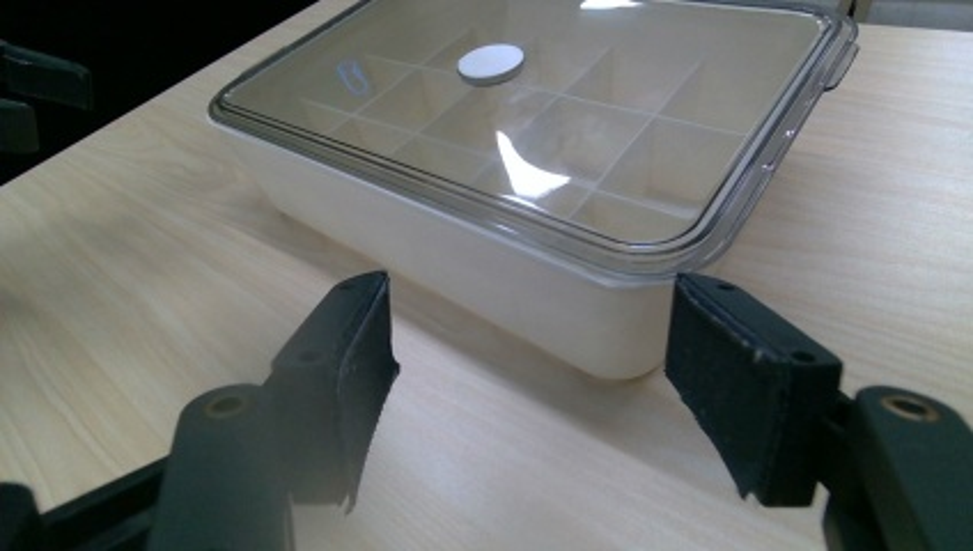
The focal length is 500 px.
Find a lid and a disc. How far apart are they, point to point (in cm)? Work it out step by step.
Lid: at (540, 113), depth ≈ 27.3 cm
Disc: at (492, 63), depth ≈ 25.7 cm
Difference in the image plane ≈ 3.4 cm
Depth difference = 27.3 − 25.7 = 1.6 cm
Straight-line distance = √(difference in the image plane² + depth difference²) = √(3.4² + 1.6²) = 3.8 cm
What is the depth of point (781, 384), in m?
0.067
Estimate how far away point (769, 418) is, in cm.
7.0
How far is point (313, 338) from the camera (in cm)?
7.5
